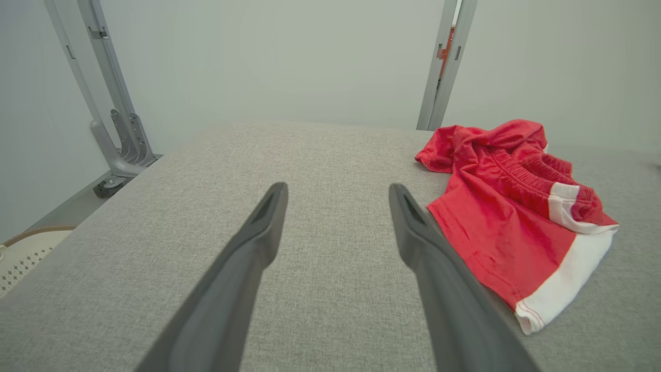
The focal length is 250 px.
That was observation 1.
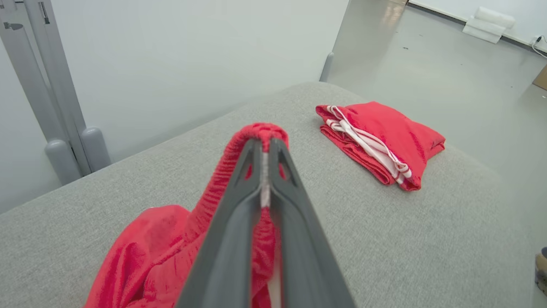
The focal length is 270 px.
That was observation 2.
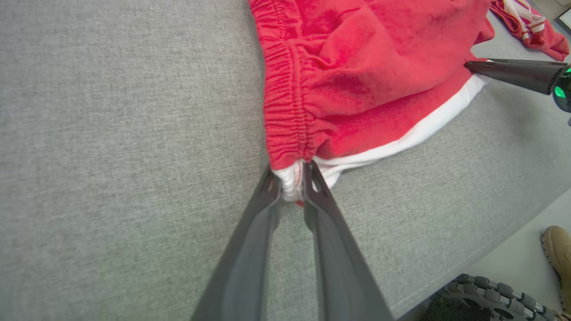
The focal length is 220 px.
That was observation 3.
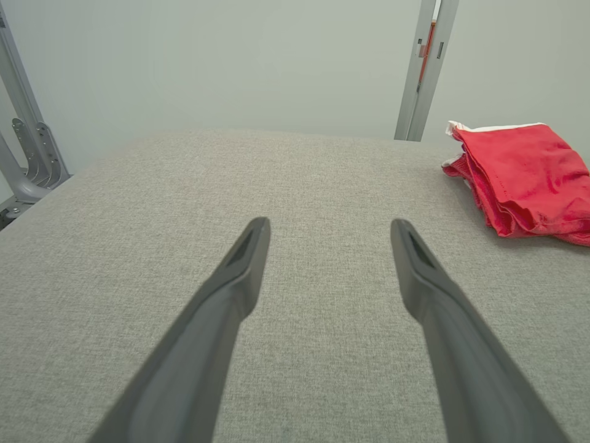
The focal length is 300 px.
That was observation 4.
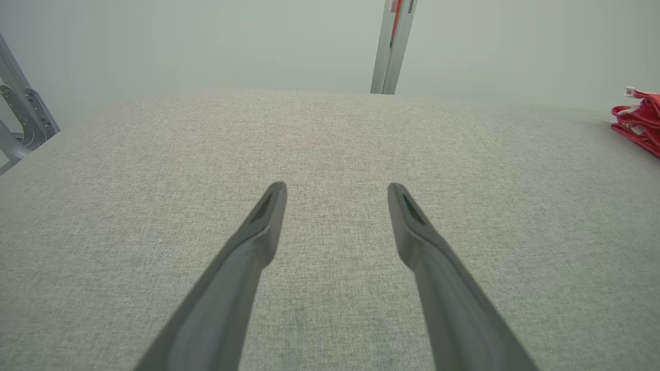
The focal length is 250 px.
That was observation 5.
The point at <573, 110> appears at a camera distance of 47.1 cm.
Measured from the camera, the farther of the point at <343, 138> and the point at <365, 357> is the point at <343, 138>.
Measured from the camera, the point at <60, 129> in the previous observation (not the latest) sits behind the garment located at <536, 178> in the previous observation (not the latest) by 60.8 cm.
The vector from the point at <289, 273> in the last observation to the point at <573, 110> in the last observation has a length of 61.9 cm.
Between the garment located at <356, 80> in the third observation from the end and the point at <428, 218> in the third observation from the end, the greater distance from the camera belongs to the point at <428, 218> in the third observation from the end.
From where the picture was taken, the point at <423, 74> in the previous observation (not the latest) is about 69.0 cm away.
